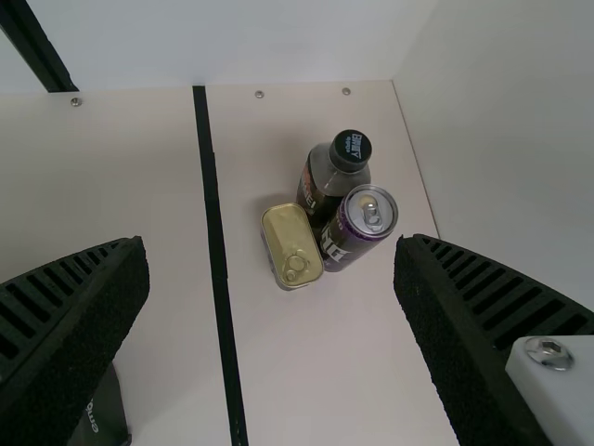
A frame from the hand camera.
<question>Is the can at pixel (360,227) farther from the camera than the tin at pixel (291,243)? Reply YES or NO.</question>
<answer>NO.</answer>
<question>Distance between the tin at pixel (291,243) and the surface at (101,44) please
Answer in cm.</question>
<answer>It's about 33.9 cm.</answer>
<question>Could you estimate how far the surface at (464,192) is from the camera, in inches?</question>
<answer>Estimated at 18.6 in.</answer>
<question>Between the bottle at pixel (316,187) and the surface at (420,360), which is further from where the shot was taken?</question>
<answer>It would be the surface at (420,360).</answer>
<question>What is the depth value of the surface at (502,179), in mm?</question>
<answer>Roughly 407 mm from the viewpoint.</answer>
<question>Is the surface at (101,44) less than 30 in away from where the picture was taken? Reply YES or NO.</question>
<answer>YES.</answer>
